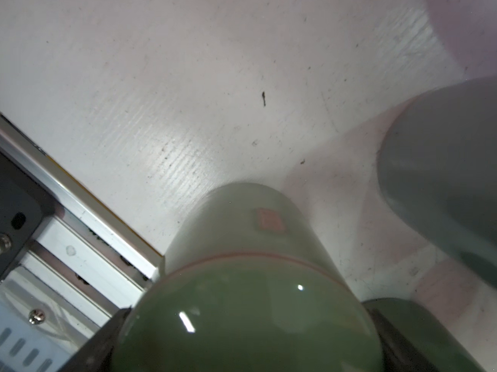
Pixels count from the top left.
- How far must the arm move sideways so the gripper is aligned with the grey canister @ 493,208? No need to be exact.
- From here, 6 cm to the right.
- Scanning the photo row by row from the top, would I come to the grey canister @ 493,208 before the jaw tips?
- Yes.
